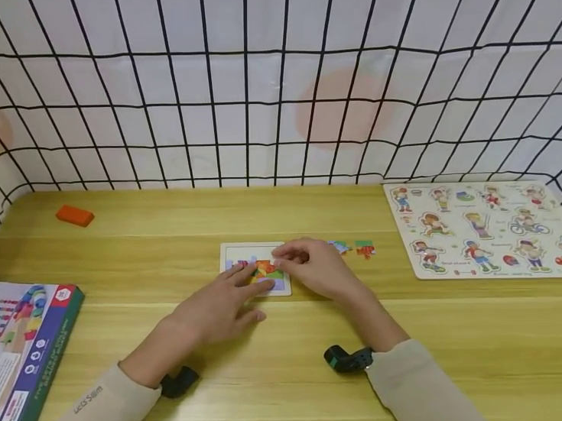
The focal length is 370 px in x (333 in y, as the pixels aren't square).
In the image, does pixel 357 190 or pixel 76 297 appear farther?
pixel 357 190

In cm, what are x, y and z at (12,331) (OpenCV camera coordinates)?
(-35.3, 17.7, 44.3)

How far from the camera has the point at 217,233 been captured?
0.628m

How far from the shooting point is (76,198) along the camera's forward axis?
65.4 centimetres

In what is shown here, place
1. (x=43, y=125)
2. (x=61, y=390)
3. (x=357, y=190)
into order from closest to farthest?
(x=61, y=390), (x=43, y=125), (x=357, y=190)

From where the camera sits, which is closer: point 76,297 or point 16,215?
point 76,297

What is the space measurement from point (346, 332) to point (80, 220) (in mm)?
480

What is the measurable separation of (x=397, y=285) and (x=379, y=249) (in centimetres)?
7.4

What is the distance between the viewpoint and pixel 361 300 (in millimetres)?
477

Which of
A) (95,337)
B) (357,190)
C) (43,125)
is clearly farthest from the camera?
(357,190)

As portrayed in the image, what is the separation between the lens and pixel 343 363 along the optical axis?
467mm

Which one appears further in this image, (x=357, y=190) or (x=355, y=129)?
(x=357, y=190)

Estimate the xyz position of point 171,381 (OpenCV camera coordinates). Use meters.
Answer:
(-0.135, 0.235, 0.434)

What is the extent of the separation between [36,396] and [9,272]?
23.2 cm

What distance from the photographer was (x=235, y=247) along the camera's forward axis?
60.8 cm

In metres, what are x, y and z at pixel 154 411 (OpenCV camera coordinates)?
(-0.151, 0.270, 0.421)

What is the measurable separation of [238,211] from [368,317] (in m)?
0.311

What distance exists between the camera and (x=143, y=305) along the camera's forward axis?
527 mm

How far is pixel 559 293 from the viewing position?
0.598m

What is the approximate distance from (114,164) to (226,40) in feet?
1.048

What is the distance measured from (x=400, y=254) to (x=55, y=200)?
619mm

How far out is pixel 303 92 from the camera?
57.0 cm

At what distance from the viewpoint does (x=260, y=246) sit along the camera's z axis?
61.6 cm
